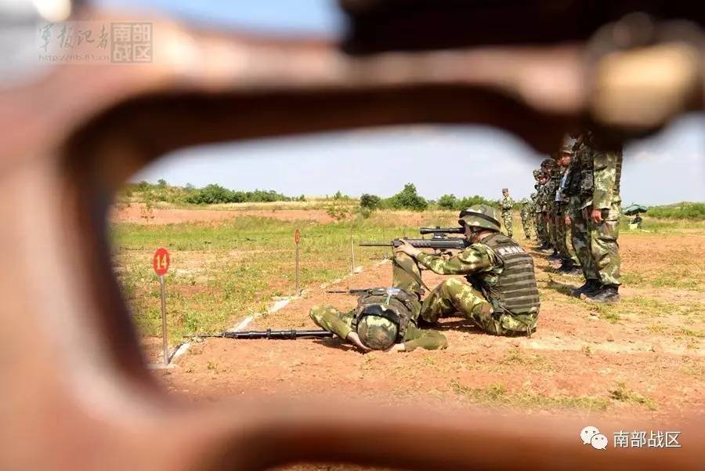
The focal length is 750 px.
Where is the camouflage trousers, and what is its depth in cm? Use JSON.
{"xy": [456, 301], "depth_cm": 481.9}
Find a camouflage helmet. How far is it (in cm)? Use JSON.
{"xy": [480, 217], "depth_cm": 492.1}
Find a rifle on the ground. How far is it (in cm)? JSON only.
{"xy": [270, 335], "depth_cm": 463.7}
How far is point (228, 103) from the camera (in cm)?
182.2
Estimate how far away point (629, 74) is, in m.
1.745
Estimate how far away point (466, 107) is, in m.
1.795
